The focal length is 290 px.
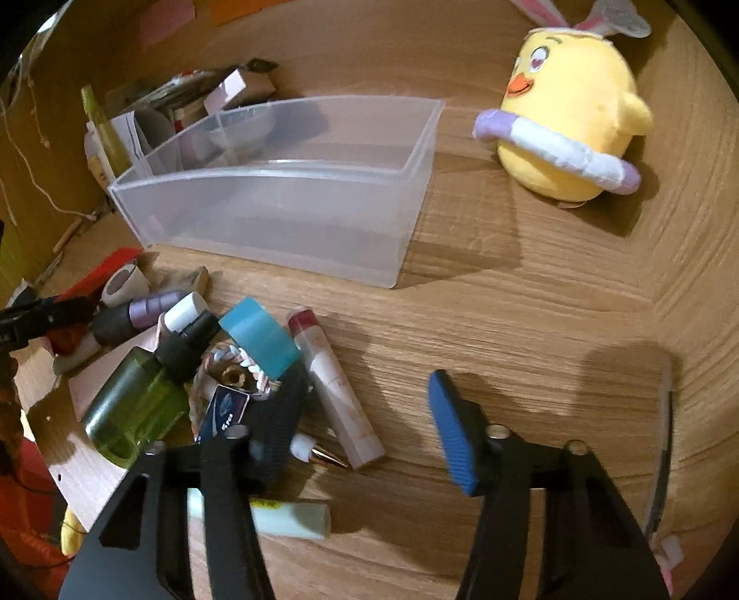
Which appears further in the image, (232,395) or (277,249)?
(277,249)

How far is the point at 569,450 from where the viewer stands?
58 mm

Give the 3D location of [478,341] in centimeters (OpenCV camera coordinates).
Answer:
(5.9, 1.8, 13.9)

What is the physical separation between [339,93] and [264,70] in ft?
0.38

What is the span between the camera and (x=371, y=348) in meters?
0.14

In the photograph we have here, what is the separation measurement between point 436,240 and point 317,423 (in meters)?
0.14

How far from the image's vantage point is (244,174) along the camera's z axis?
0.397 ft

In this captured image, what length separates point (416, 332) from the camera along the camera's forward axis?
0.15 meters

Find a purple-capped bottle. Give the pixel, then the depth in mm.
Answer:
[143,309], 142 mm

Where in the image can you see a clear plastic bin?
[277, 208]

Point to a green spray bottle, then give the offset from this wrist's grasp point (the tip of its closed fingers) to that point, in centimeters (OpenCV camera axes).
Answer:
(134,402), offset (-10.6, 0.7, -3.6)

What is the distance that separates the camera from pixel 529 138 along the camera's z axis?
14.6cm

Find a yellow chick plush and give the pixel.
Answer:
(573,111)

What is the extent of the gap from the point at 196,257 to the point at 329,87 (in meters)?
0.28

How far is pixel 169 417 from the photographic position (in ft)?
0.35

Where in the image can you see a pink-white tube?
[335, 393]

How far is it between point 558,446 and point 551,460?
0.201 ft

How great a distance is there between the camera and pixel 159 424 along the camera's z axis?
10.2 centimetres

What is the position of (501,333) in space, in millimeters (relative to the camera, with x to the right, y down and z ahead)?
(74, 14, 140)

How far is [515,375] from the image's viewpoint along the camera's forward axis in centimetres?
12.5

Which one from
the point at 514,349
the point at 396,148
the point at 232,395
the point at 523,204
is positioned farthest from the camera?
the point at 396,148

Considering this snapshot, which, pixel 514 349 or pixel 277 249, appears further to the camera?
pixel 277 249

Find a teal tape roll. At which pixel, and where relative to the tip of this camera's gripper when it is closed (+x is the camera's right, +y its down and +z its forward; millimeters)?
(259, 337), offset (-44, -24, -17)
